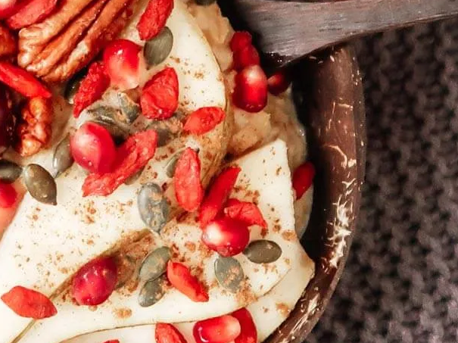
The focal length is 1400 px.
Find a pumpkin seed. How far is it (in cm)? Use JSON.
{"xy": [153, 206], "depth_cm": 33.2}
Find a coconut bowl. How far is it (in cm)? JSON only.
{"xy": [316, 110], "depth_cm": 35.7}
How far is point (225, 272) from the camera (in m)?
0.339
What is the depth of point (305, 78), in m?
0.362
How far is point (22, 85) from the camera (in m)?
0.326
